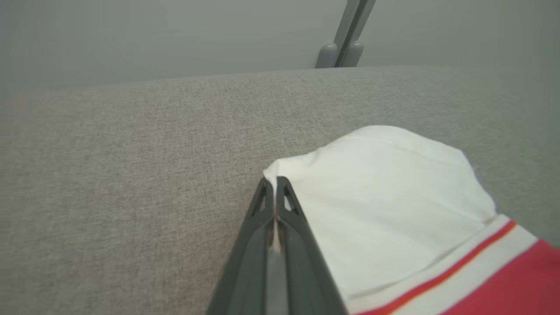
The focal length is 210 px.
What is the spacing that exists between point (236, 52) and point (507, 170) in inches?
17.86

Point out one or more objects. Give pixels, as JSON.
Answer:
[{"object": "grey post", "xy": [351, 36]}]

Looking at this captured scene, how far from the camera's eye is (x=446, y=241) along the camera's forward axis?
11.8cm

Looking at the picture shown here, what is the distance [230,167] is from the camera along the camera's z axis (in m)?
0.13

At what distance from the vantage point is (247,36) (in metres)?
0.41

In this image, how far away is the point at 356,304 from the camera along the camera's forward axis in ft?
0.32

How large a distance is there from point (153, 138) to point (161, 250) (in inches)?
2.81

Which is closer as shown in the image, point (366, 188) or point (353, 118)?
point (366, 188)

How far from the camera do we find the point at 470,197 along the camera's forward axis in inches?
5.40

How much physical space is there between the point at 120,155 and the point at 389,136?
17.4 cm

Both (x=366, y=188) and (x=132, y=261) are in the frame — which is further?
(x=366, y=188)

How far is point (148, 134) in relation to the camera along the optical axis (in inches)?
5.26

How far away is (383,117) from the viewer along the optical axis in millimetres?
176

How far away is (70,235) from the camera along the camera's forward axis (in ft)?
0.31

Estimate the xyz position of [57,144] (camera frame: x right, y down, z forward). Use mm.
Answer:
(-135, -14, 121)

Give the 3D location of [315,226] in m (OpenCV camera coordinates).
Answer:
(0.019, 0.032, 0.114)

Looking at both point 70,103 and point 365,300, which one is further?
point 70,103

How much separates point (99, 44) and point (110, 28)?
0.04 metres
